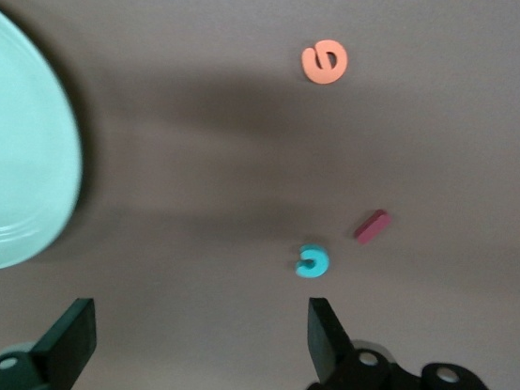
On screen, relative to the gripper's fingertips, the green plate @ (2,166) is higher.
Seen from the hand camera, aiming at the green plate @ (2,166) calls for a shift up.
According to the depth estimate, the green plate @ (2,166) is 254 millimeters from the camera.
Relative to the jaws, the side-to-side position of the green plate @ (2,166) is 147 millimeters left.
